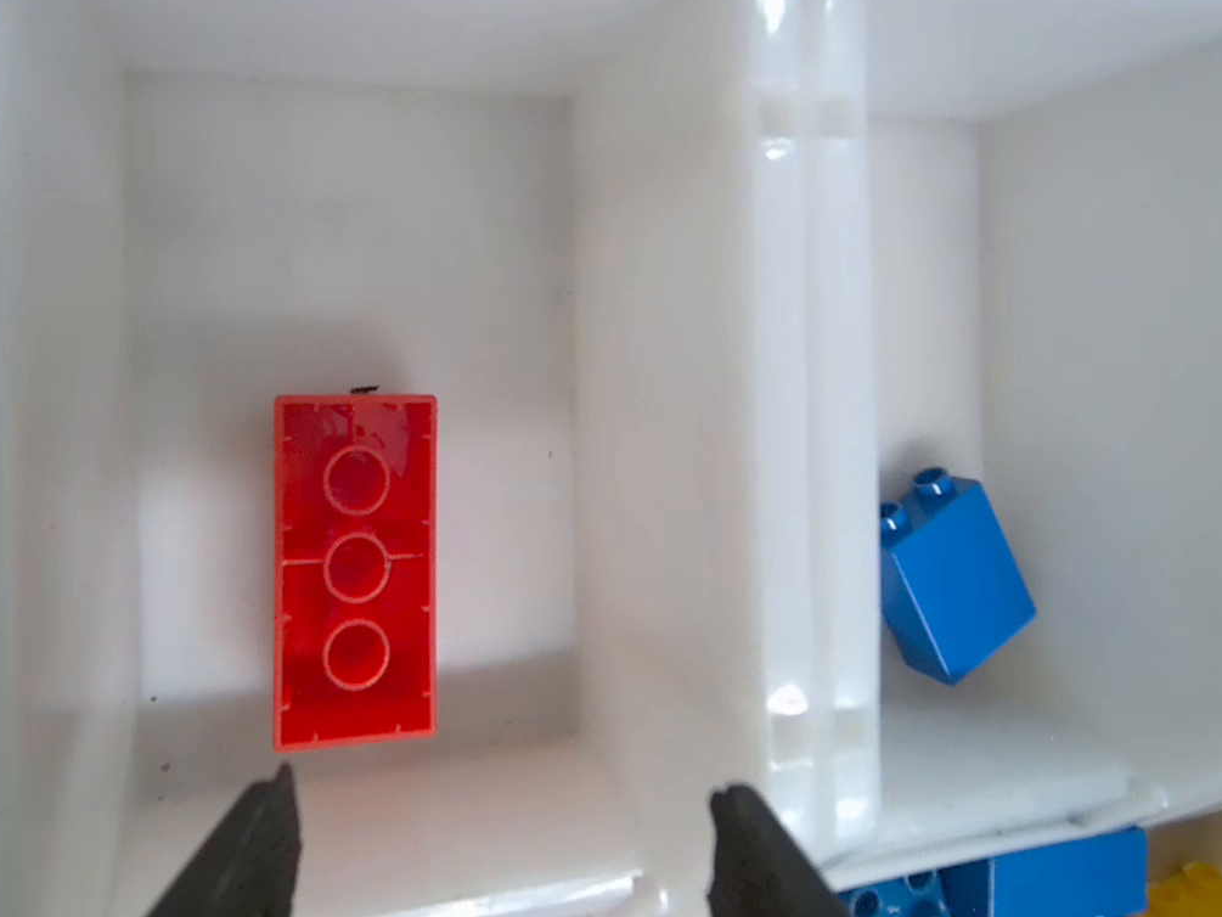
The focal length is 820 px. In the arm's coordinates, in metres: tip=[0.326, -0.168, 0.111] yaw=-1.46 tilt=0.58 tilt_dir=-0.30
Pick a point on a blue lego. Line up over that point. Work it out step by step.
Blue lego: pixel (956, 602)
Where the gripper would land: (409, 663)
Offset right in the picture ≈ 0.139 m
Offset up in the picture ≈ 0.002 m
Picture right, in the arm's axes = (cos(yaw), sin(yaw)) = (cos(-1.46), sin(-1.46)) = (0.111, -0.994)
Picture up, in the arm's axes = (-sin(yaw), cos(yaw)) = (0.994, 0.111)
Move = offset right * picture right + offset up * picture up = 0.139 * (0.111, -0.994) + 0.002 * (0.994, 0.111) = (0.017, -0.138) m
New position = tip + move = (0.326, -0.168) + (0.017, -0.138) = (0.343, -0.306) m
Length of the move = sqrt(0.017^2 + (-0.138)^2) = 0.139 m
Lined up to begin with (within 0.02 m)? 0.139 >= 0.02, so no
